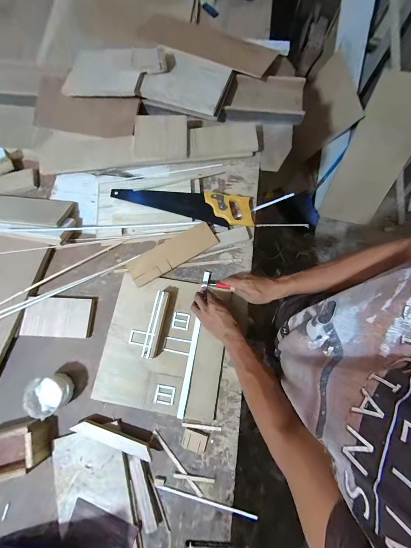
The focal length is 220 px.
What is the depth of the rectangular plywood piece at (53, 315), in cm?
59.1
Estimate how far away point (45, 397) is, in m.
0.499
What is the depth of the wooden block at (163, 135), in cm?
67.1
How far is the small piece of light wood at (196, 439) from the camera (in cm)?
51.8
